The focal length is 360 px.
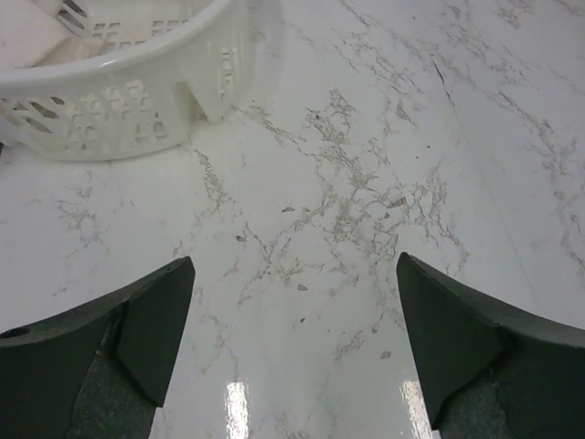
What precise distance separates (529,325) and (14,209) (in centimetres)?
50.5

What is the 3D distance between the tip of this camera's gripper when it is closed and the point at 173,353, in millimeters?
56

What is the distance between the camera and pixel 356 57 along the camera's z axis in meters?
0.513

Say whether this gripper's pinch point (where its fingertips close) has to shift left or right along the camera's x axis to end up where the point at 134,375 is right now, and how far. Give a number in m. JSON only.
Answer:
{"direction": "left", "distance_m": 0.042}

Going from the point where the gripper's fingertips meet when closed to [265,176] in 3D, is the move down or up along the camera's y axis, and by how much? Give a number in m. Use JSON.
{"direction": "up", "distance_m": 0.073}

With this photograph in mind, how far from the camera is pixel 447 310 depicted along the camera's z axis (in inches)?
3.90

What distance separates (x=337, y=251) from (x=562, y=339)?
1.058ft

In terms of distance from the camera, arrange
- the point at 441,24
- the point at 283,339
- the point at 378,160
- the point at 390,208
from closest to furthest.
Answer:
the point at 283,339 < the point at 390,208 < the point at 378,160 < the point at 441,24

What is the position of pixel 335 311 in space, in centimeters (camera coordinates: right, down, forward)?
(3.7, 9.1, 36.2)

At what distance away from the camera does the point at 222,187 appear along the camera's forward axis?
42.2cm

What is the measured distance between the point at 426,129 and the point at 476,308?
413 millimetres

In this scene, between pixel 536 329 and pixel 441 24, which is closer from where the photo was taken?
pixel 536 329

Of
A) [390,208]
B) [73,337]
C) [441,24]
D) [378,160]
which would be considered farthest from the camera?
[441,24]

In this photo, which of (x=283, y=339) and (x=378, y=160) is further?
(x=378, y=160)

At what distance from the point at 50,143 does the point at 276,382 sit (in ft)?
1.156

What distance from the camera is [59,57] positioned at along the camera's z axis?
0.423 metres

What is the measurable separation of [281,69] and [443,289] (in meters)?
0.468

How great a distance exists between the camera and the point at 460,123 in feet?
1.516

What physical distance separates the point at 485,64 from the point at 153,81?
451mm

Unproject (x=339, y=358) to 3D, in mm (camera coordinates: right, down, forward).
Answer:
(40, 131, 343)

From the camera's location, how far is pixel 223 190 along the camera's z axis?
42.0 centimetres

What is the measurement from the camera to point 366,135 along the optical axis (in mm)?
454

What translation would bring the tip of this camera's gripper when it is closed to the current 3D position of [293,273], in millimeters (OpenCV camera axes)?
(-3, 36, 229)

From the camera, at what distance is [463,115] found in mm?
468

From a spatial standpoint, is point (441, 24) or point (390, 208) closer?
point (390, 208)

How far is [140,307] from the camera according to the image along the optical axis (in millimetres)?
99

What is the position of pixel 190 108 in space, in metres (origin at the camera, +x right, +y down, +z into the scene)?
(-0.125, -0.132, 0.416)
